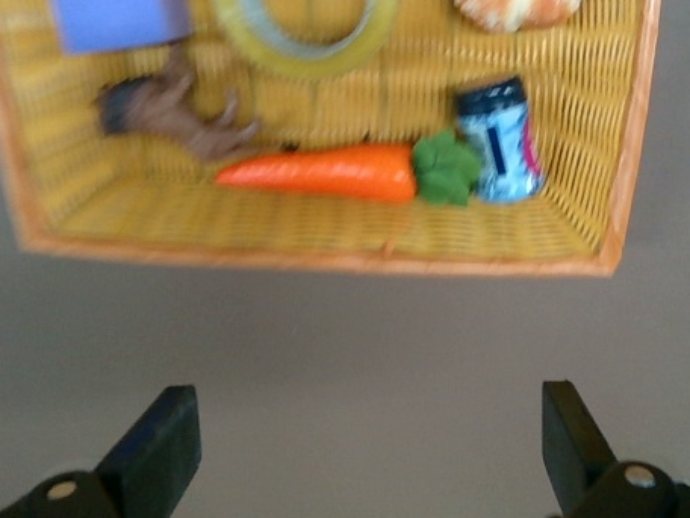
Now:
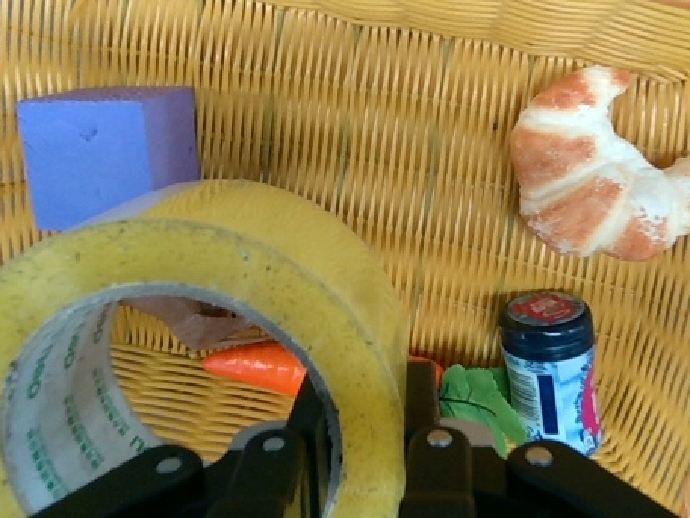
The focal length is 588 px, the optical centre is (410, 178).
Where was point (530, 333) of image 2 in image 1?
[475, 96]
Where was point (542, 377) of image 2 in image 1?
[489, 130]
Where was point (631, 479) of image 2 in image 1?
[572, 216]
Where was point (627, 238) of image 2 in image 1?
[537, 1]
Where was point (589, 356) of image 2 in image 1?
[524, 109]
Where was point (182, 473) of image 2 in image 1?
on the gripper
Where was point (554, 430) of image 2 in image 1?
[504, 171]
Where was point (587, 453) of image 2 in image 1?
[532, 189]
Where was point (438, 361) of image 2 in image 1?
[407, 144]
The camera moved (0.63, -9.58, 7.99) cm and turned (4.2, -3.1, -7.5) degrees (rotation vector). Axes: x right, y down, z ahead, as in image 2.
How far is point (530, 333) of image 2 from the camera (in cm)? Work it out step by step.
In image 1: (475, 96)
Lens distortion: small
With the camera's turn undone = (475, 96) rotated by (-4.2, 3.1, 7.5) degrees = (514, 150)
Disparity in y = 150 - 333 = -183 px
Pixels from centre = 150 - 178 = -28 px
Depth = (focal length * move down - pixels from centre * move ahead) / disparity = (588 * (-9.58) - (-28) * 7.99) / (-183) = (-5633.04 - (-223.72)) / (-183) = -5409.32 / (-183) = 29.6 cm
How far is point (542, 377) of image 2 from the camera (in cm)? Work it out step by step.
In image 1: (489, 130)
Lens distortion: small
With the camera's turn undone = (489, 130) rotated by (-4.2, 3.1, 7.5) degrees = (524, 186)
Disparity in y = 186 - 377 = -191 px
Pixels from centre = 186 - 178 = 8 px
Depth = (focal length * move down - pixels from centre * move ahead) / disparity = (588 * (-9.58) - 8 * 7.99) / (-191) = (-5633.04 - 63.92) / (-191) = -5696.96 / (-191) = 29.8 cm
